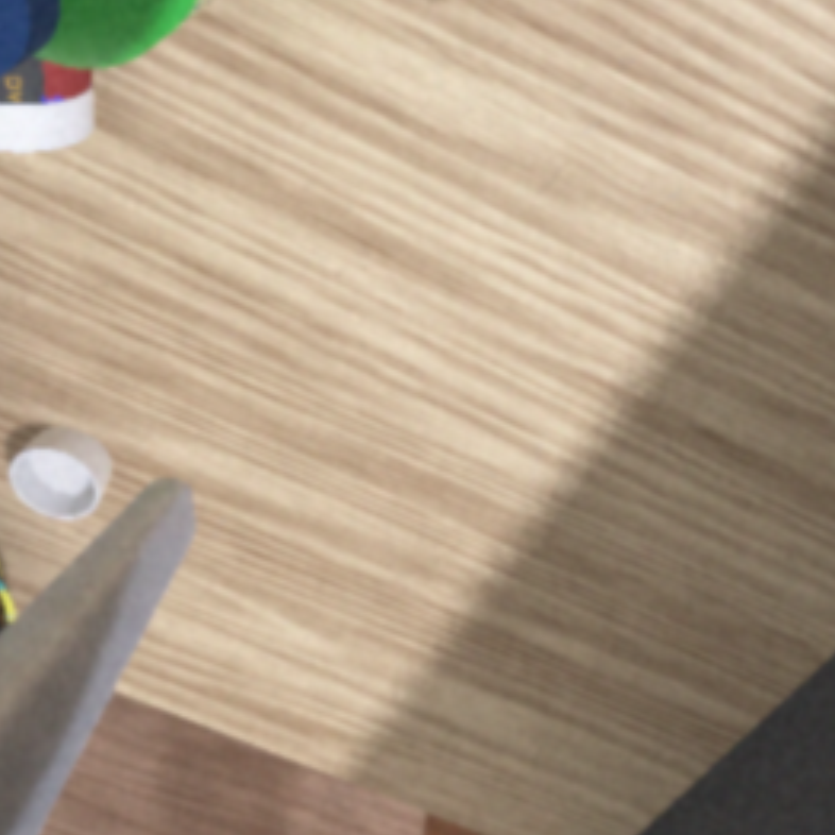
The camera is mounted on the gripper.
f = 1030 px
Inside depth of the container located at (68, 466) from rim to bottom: 13 millimetres
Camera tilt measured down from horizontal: 53°
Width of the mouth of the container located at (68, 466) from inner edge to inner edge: 35 millimetres
